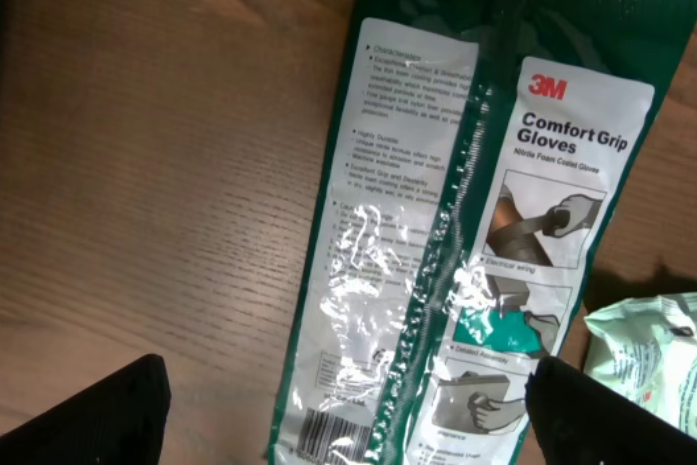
[request] which way from the package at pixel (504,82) are the jaws in the image, right or left?
[reply] left
[request] In the photo, is the barcode further right or further left than the package?
[reply] left
[request] Gripper should back off from the barcode. Down or up in the image?
[reply] up
[request] If someone slid the barcode over to the package, would it travel up or down in the frame?
[reply] up
